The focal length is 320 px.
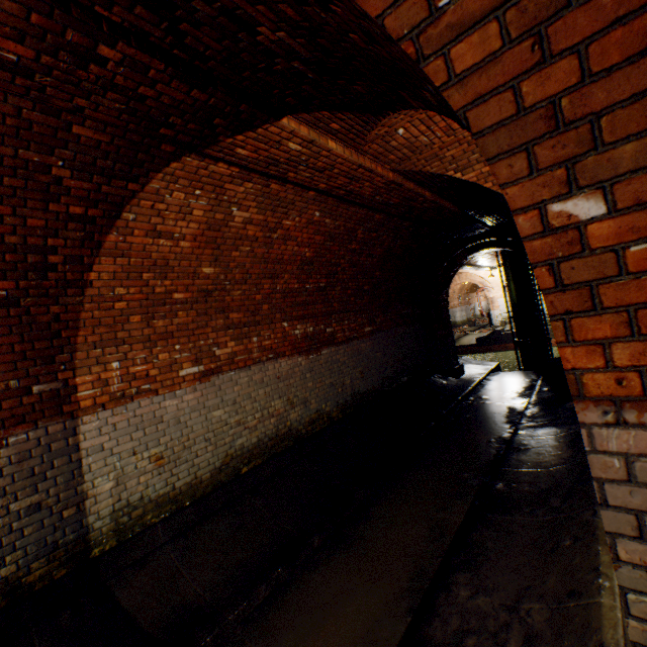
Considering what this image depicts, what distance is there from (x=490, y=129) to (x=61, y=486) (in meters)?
4.82

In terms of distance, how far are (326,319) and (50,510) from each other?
5.27 metres

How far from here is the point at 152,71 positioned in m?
2.25

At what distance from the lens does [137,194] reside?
11.5 ft

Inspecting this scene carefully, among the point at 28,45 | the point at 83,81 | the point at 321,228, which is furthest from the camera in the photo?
the point at 321,228

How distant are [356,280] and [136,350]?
17.0 ft

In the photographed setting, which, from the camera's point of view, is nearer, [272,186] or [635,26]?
[635,26]

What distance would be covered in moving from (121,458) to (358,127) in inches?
185

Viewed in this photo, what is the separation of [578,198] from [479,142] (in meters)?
0.35

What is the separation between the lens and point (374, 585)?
3398mm

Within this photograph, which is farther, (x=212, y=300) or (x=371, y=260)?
(x=371, y=260)

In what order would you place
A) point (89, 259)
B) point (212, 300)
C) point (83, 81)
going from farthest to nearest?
point (212, 300) > point (89, 259) > point (83, 81)

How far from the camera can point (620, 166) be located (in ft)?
2.98

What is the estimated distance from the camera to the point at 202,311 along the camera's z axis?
4.92 metres

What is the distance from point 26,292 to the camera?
3312 mm

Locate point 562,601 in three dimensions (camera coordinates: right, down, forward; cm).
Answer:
(186, 215, 251)

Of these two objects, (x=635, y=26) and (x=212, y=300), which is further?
(x=212, y=300)

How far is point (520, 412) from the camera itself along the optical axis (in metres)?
7.43

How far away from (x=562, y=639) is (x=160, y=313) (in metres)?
5.03

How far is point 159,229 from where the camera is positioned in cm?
396

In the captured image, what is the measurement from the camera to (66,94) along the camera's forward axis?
231 centimetres

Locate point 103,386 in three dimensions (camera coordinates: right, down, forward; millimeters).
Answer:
(-2660, 764, 3914)

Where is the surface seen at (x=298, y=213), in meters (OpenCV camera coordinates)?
(-0.40, -1.78, 5.25)
